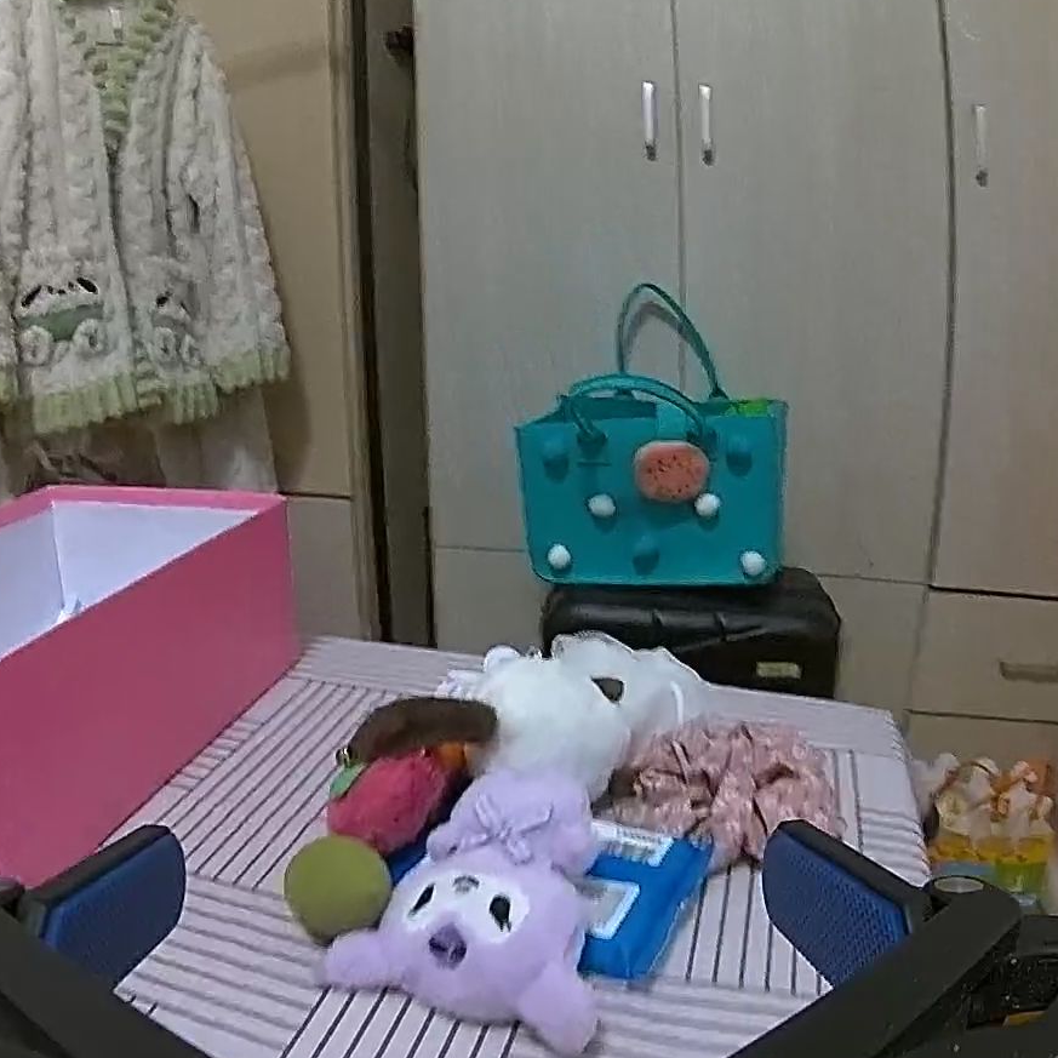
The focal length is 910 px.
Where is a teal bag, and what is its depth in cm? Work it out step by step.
Pixel: (650, 492)
Edges: (514, 434), (785, 434)
Apparent span = 785 - 514 = 271 px
Real span: about 30.5 cm
Distance = focal length * real span / apparent span = 910 * 30.5 / 271 = 102.4 cm
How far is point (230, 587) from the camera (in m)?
0.489
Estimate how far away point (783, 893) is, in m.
0.130
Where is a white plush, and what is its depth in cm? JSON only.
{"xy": [571, 699], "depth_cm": 39.9}
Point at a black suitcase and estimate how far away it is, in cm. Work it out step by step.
Pixel: (686, 624)
Edges: (545, 599), (840, 637)
Apparent span = sqrt((840 - 545)^2 + (637 - 599)^2) = 297 px
Real span: about 34.6 cm
Distance = focal length * real span / apparent span = 910 * 34.6 / 297 = 106.0 cm
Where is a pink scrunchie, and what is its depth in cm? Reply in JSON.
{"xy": [728, 778], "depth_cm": 37.5}
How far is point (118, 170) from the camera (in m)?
1.034
